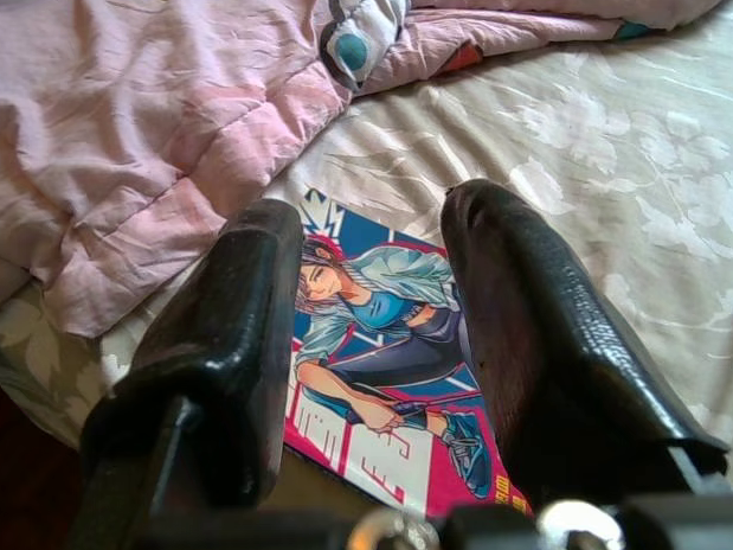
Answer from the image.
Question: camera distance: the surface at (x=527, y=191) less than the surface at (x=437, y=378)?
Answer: no

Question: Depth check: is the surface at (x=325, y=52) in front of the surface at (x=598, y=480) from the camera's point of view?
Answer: no

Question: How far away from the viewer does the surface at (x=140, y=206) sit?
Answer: roughly 0.296m

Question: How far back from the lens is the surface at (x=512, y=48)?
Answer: roughly 0.427m

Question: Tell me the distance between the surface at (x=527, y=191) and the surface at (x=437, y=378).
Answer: roughly 0.169m

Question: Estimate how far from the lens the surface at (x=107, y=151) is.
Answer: roughly 0.298m

